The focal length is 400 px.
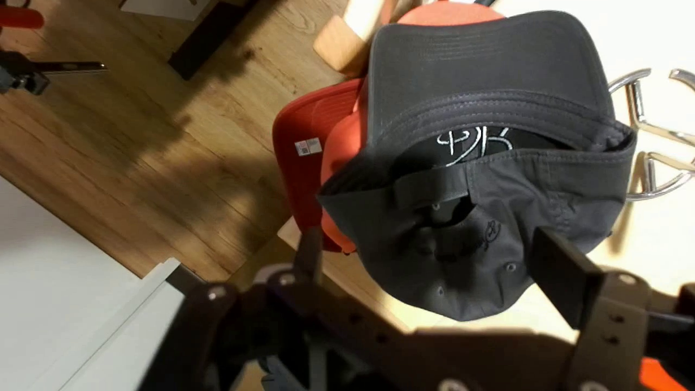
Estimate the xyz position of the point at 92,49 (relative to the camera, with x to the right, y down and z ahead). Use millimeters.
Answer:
(-764, -436, 1183)

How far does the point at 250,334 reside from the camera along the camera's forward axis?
0.112 m

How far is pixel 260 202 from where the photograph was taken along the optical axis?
1.303m

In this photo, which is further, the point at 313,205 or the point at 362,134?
the point at 313,205

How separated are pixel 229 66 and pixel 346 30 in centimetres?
97.4

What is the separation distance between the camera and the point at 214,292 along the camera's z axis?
0.106 m

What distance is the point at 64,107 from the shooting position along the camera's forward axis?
125.5 cm

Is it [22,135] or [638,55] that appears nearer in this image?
[638,55]

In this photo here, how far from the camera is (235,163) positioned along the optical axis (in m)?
1.268

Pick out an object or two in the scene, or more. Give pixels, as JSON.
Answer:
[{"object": "black cap", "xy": [575, 179]}]

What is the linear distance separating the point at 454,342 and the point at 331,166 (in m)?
0.257

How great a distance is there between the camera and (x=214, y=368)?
83mm

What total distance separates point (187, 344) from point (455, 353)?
5.9 cm

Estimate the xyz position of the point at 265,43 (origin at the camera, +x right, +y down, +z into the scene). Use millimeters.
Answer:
(-241, -435, 1139)

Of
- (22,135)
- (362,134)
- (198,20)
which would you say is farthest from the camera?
(22,135)

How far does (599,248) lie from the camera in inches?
17.53

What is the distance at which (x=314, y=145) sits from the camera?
40.6 centimetres

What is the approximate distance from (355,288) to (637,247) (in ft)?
1.044
